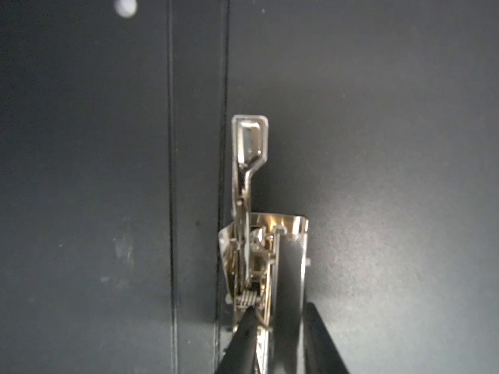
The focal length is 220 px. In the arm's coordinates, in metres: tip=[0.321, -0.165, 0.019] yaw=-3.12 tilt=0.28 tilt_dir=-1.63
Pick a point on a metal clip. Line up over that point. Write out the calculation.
Metal clip: at (264, 267)
Spot straight below the gripper: (277, 318)
Offset right in the picture: about -0.005 m
Offset up in the picture: about 0.022 m
Picture right, in the arm's axes = (cos(yaw), sin(yaw)) = (cos(-3.12), sin(-3.12)) = (-1.000, -0.022)
Picture up, in the arm's axes = (-sin(yaw), cos(yaw)) = (0.022, -1.000)
Move = offset right * picture right + offset up * picture up = -0.005 * (-1.000, -0.022) + 0.022 * (0.022, -1.000) = (0.005, -0.022) m
New position = tip + move = (0.321, -0.165) + (0.005, -0.022) = (0.326, -0.187) m
Distance to move = sqrt(0.005^2 + (-0.022)^2) = 0.023 m
Lined up already (within 0.02 m)? 0.023 >= 0.02, so no
